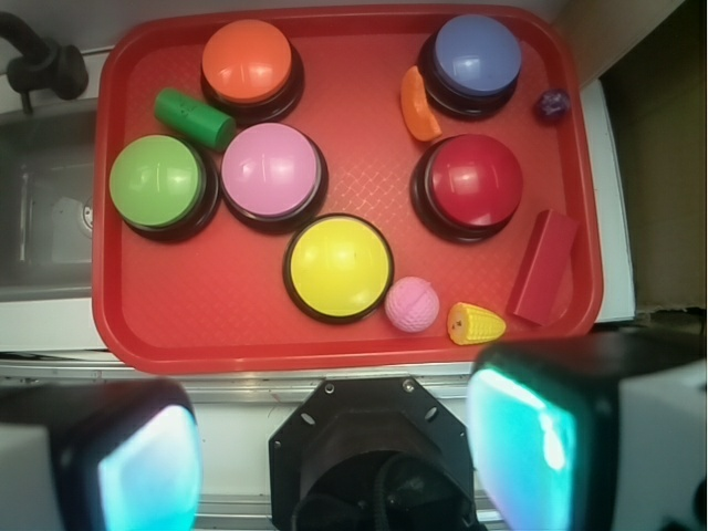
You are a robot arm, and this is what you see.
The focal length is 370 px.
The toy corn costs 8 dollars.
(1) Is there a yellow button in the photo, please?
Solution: Yes, there is a yellow button in the photo.
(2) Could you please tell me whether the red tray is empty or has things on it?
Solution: The red tray has several things on it.
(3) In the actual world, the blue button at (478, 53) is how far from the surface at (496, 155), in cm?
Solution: 8.4 centimetres.
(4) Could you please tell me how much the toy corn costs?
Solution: 8 dollars
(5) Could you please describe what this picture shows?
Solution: A red tray holds several colourful dome-shaped buttons with black bases, along with a few small objects such as blocks, balls and a toy corn cob, with parts of a gripper visible at the bottom.
